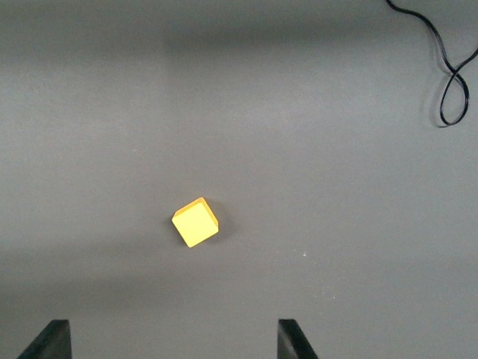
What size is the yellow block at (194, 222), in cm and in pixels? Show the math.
Real span ≈ 5.7 cm
Endpoints: (178, 232), (212, 212)
Span in pixels = √((212 - 178)² + (232 - 212)²) = 39 px
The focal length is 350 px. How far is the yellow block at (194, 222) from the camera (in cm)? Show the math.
Depth = focal length × real span / span in pixels = 350 × 5.7 / 39 = 51.2 cm
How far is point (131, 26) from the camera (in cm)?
51.1
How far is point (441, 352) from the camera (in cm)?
57.4
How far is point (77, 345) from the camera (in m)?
0.613
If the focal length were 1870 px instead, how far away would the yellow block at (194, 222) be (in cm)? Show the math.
Depth = focal length × real span / span in pixels = 1870 × 5.7 / 39 = 273.3 cm
